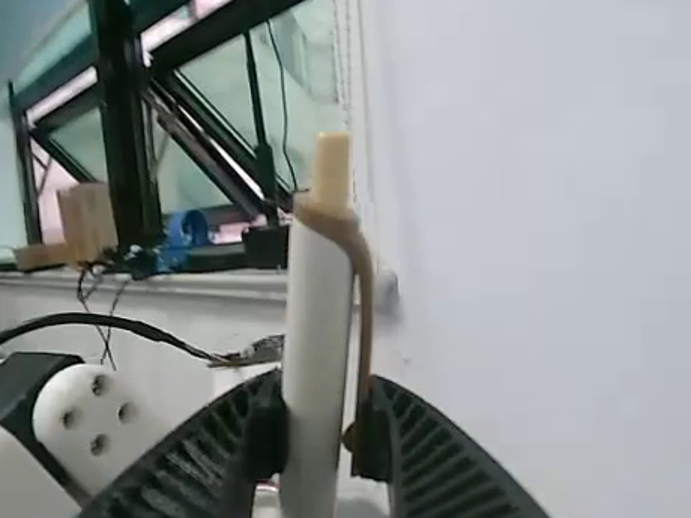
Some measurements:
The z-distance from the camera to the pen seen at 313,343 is 12.0cm.
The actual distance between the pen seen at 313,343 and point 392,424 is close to 2.0cm.
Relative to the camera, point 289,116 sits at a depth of 127.3cm.
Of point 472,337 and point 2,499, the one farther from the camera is point 472,337.
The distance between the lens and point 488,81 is 59.2cm.
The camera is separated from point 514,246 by 58.4cm.
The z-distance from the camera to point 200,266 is 107.4cm.
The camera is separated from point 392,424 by 11.4cm.
